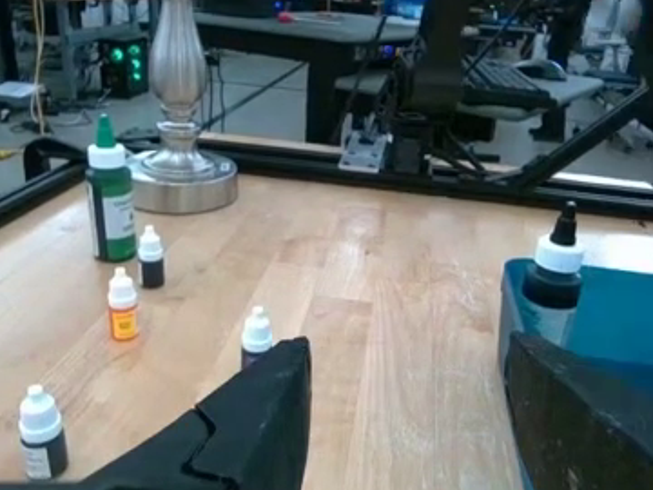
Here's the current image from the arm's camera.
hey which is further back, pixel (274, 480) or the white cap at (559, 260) The white cap at (559, 260) sits farther back.
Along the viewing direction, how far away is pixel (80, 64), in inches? Pixel (80, 64) sits about 162.7 in away.
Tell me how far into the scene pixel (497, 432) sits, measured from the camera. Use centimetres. Depth: 33.7 cm.
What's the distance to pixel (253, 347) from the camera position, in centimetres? It's 35.6 cm away.
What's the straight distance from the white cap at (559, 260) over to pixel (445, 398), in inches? 4.3 in or so.
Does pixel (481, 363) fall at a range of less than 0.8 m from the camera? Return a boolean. true
